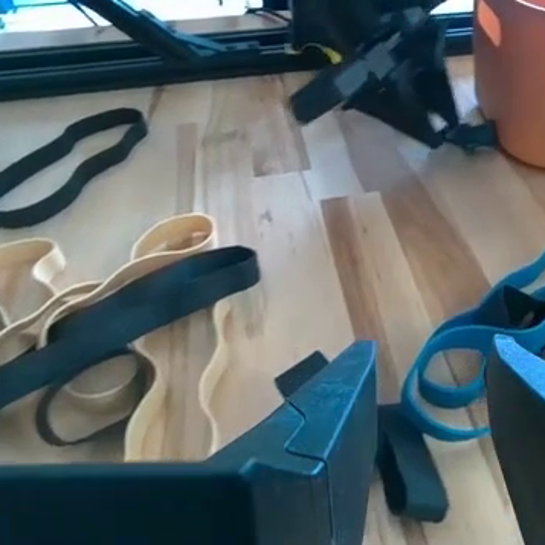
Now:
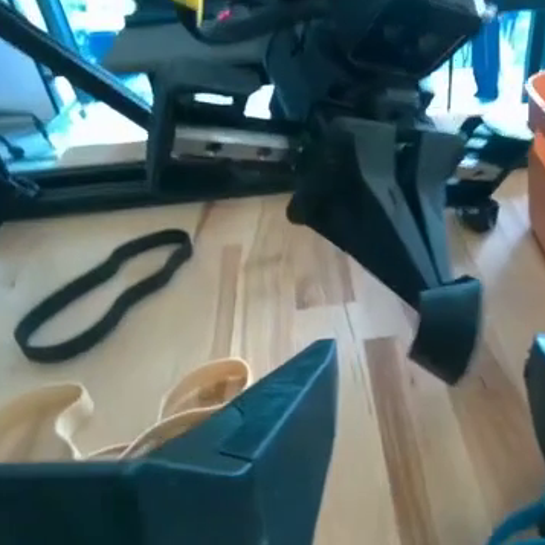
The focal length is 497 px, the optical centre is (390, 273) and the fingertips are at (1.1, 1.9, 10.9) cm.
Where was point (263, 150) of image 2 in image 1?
out of view
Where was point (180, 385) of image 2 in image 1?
[148, 237]
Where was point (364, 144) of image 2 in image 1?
out of view
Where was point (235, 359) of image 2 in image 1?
[199, 214]
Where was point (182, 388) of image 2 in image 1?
[150, 240]
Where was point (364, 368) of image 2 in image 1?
[320, 222]
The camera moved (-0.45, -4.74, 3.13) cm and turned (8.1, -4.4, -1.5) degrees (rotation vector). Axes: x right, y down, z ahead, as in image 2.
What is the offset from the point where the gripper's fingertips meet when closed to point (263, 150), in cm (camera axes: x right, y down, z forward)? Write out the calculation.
Same point in image 1: out of view, so can't triangulate
Depth by eye ≈ 19.9 cm
Right of the camera = (x - centre x) * depth / focal length = (263 - 390) * 19.9 / 497 = -5.1 cm
Down from the camera = (y - centre y) * depth / focal length = (150 - 273) * 19.9 / 497 = -4.9 cm
From the fingertips = (right, down, depth) - fingertips = (-5.1, -4.9, 19.9) - (1.1, 1.9, 10.9) = (-6.2, -6.8, 9.0) cm
Between the fingers? no
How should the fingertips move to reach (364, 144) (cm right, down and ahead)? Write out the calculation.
Same point in image 1: out of view, so can't triangulate
Depth by eye ≈ 19.3 cm
Right of the camera = (x - centre x) * depth / focal length = (364 - 390) * 19.3 / 497 = -1.0 cm
Down from the camera = (y - centre y) * depth / focal length = (144 - 273) * 19.3 / 497 = -5.0 cm
From the fingertips = (right, down, depth) - fingertips = (-1.0, -5.0, 19.3) - (1.1, 1.9, 10.9) = (-2.1, -6.9, 8.4) cm
Between the fingers? no
